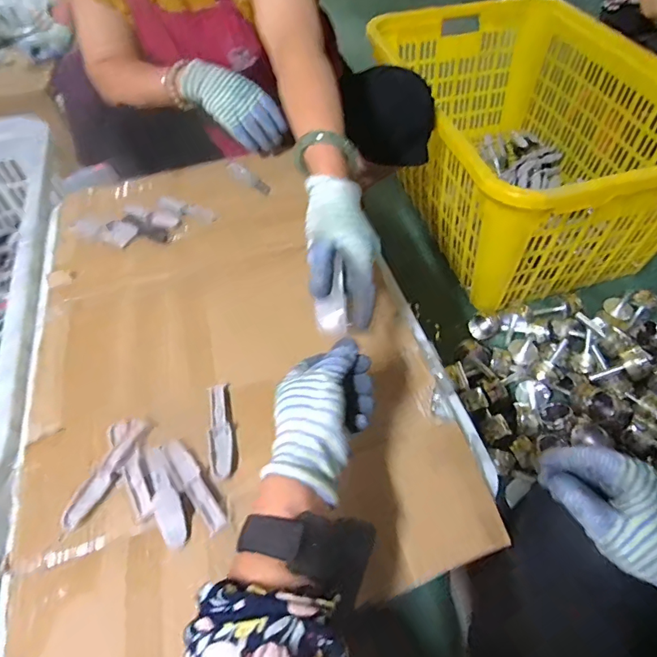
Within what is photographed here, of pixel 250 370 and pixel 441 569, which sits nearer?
pixel 441 569

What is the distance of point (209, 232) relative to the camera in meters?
0.65

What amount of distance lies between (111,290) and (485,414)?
2.178ft

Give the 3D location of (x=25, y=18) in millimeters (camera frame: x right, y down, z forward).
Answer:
(-968, -1000, 1430)

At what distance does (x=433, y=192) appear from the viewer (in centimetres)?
105.9

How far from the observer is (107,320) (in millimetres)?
584

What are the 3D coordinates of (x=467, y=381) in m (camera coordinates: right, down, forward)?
(0.284, 0.105, 0.895)

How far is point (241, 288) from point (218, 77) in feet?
1.24

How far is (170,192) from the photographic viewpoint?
71.7cm

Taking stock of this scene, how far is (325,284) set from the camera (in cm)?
44.0

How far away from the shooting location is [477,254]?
3.024ft

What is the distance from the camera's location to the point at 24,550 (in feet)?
1.45

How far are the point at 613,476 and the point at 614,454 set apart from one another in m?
0.02

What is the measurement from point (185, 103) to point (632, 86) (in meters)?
1.07

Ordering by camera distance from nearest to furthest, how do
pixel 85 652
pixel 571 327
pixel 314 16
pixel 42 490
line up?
pixel 85 652 → pixel 42 490 → pixel 314 16 → pixel 571 327

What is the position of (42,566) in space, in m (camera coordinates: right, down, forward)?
(-0.247, 0.204, 0.433)

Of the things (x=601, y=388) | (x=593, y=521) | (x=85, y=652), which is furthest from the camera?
(x=601, y=388)

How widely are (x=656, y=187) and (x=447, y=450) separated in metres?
0.77

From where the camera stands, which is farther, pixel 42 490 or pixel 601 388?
pixel 601 388

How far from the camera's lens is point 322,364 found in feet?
1.24

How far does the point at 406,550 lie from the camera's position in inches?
16.24

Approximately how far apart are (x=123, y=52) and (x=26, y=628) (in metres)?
0.82

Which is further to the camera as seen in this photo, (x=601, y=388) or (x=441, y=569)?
(x=601, y=388)
